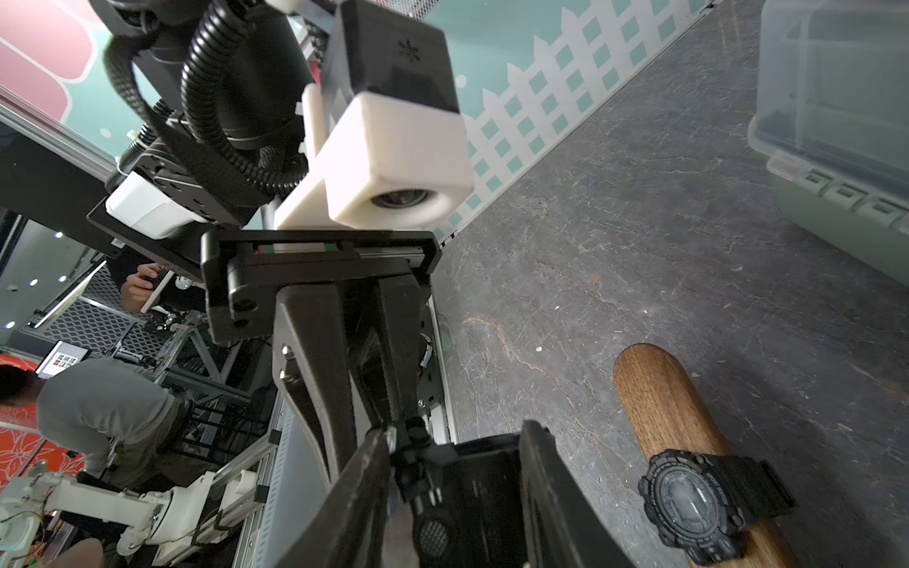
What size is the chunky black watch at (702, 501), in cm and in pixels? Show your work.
Physical size ≈ 7.1 cm
Endpoints: (662, 541), (748, 457)
Apparent size = sqrt((748 - 662)^2 + (541 - 457)^2) = 120 px
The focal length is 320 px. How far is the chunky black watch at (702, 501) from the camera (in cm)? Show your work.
Distance = focal length * physical size / apparent size = 320 * 7.1 / 120 = 18.9 cm
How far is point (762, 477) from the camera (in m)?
0.192
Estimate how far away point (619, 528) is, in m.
0.286
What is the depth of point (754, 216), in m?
0.340
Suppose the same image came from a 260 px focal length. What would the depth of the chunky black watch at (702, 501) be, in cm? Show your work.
Distance = focal length * physical size / apparent size = 260 * 7.1 / 120 = 15.4 cm
